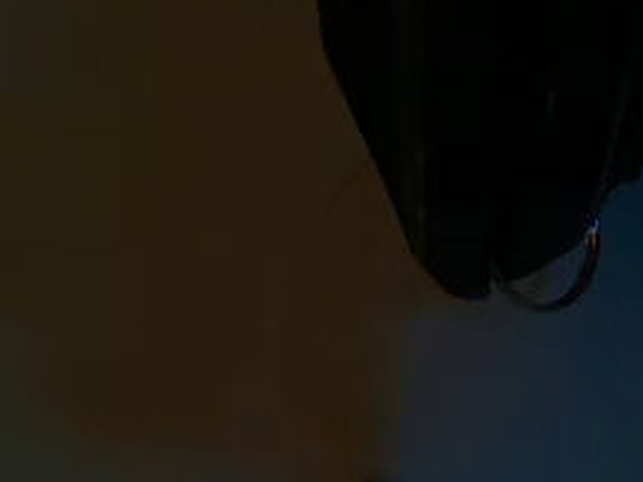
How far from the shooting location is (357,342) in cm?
12.3

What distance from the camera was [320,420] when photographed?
0.119 m

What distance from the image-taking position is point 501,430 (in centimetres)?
11.7

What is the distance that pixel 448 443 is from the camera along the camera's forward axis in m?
0.117

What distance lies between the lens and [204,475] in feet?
0.379

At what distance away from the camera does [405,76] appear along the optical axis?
0.075 m

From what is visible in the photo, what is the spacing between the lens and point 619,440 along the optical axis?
11.6 centimetres

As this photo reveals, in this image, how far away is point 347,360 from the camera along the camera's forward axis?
0.401 ft

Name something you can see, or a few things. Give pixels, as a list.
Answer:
- small metal ring (551,274)
